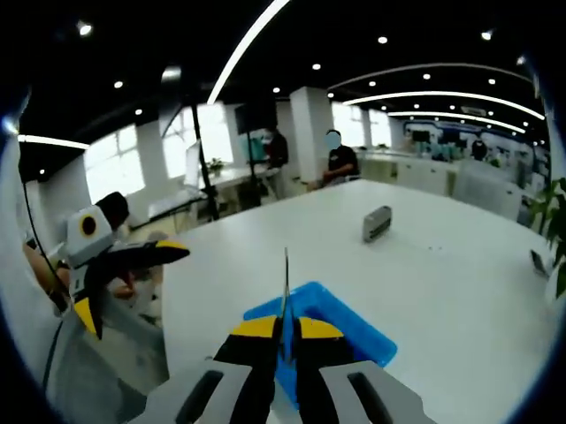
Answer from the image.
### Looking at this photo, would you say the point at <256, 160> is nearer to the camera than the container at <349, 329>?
No

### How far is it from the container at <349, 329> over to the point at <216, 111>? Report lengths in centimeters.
About 458 cm

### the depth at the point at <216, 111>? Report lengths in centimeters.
About 349 cm

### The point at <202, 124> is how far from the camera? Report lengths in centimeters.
About 346 cm

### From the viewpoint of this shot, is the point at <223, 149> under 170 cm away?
No

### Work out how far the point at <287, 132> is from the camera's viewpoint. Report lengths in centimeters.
About 431 cm

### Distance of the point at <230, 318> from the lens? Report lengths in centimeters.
About 29 cm

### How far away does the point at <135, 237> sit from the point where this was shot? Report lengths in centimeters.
About 288 cm

